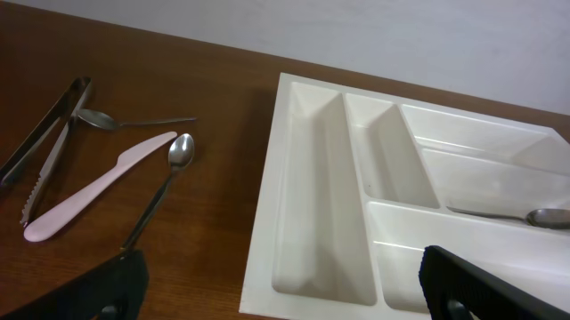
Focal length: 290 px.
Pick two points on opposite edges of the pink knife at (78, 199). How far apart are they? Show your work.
Actual size ≈ 16.2 cm
Edge pixels: (27, 239), (167, 132)
Size in pixels = √((167 − 27)² + (239 − 132)²) = 176 px
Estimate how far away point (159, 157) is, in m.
0.315
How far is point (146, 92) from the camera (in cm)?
40.6
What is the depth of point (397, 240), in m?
0.283
